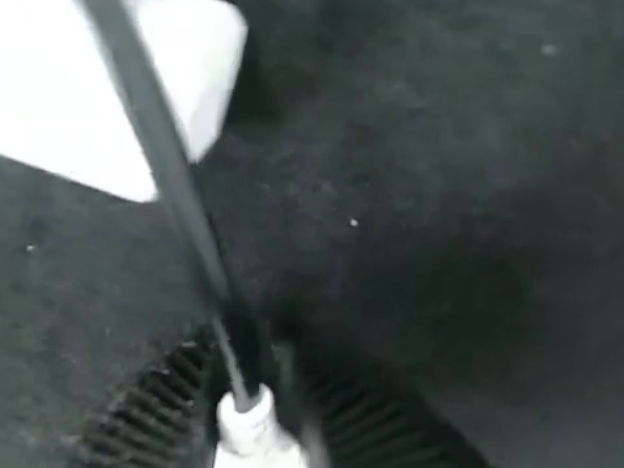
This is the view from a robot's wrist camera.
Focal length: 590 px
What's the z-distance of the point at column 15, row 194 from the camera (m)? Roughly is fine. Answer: The camera is 0.10 m from the point at column 15, row 194.
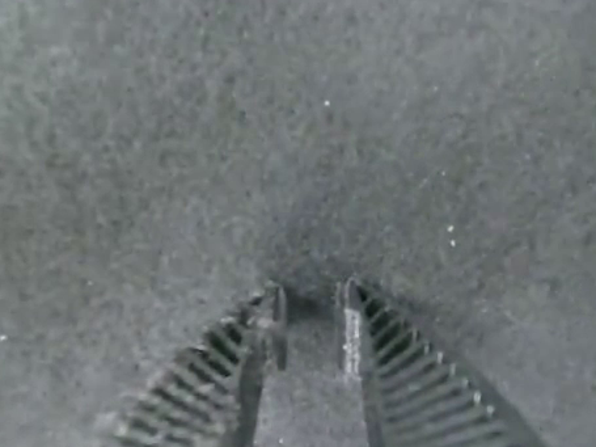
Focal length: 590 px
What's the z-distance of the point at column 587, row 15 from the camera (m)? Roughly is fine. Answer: The camera is 0.10 m from the point at column 587, row 15.
